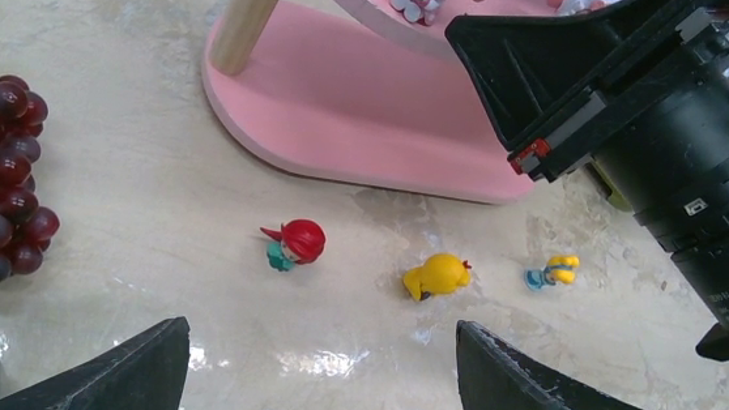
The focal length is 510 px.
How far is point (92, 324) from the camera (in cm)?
33.0
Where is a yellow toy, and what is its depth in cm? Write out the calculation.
Location: (446, 273)
Edges: (409, 290), (466, 262)
Size in the image = √((466 − 409)² + (290 − 262)²) = 64 px
True size ≈ 5.7 cm
Distance = focal length × true size ÷ size in the image = 510 × 5.7 ÷ 64 = 45.4 cm
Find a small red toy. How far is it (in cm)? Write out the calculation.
Location: (301, 240)
Edges: (290, 222), (300, 264)
Size in the image = √((300 − 290)² + (264 − 222)²) = 43 px
True size ≈ 3.2 cm
Distance = focal length × true size ÷ size in the image = 510 × 3.2 ÷ 43 = 38.0 cm
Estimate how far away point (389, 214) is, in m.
0.489
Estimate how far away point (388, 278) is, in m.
0.462
